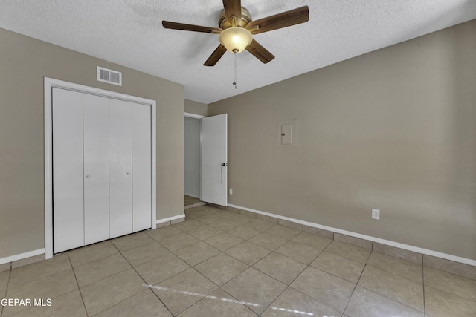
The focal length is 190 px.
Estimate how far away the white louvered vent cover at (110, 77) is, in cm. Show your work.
Opposite edges: (96, 73), (122, 79)
Physical span ≈ 35.9 cm
Span in pixels = √((122 − 96)² + (79 − 73)²) = 27 px
Depth = focal length × physical span ÷ span in pixels = 190 × 35.9 ÷ 27 = 252.6 cm
